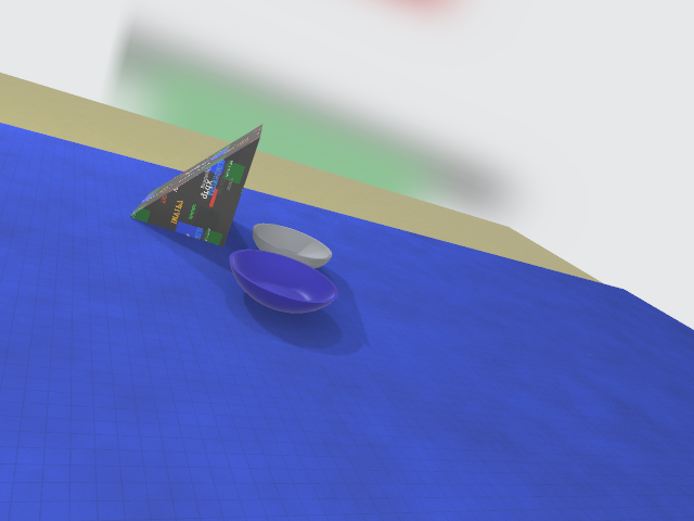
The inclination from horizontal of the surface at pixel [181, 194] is 90 deg.
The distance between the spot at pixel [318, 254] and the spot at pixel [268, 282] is 4.5 inches.
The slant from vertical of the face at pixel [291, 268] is 35 deg.
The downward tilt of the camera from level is 16 deg.
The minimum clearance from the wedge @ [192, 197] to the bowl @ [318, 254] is 0.8 inches.
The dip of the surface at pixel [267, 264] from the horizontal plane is 51 deg.
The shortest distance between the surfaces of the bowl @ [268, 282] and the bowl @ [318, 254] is 0.8 inches.
